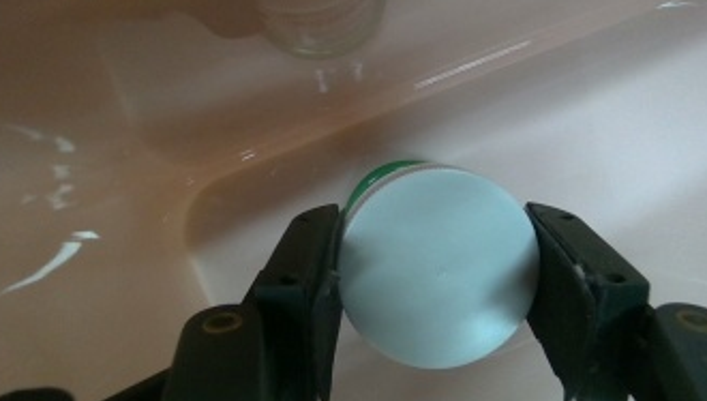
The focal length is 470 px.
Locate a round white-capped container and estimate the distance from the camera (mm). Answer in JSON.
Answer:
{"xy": [433, 266], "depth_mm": 89}

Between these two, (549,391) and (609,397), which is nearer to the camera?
(609,397)

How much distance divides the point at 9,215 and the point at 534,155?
0.533 ft

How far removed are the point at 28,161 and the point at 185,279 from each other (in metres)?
0.057

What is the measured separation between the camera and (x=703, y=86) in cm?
14.4

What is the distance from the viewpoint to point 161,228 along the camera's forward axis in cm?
14.7

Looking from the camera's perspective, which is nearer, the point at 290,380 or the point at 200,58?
the point at 290,380

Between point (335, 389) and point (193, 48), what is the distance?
0.379 feet

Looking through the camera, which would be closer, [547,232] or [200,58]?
[547,232]

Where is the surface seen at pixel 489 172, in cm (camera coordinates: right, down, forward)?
(4.4, -0.9, 14.7)

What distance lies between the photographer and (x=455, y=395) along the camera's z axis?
0.155 meters

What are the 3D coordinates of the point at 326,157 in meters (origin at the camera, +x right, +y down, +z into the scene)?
(-0.008, -0.013, 0.146)

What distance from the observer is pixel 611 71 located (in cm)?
14.4

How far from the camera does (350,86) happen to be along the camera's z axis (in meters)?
0.143

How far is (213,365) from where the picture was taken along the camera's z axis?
6.1 centimetres

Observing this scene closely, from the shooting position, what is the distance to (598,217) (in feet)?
0.488

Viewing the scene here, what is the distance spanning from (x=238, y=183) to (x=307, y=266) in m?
0.074

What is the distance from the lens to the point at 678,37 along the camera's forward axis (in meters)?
0.143
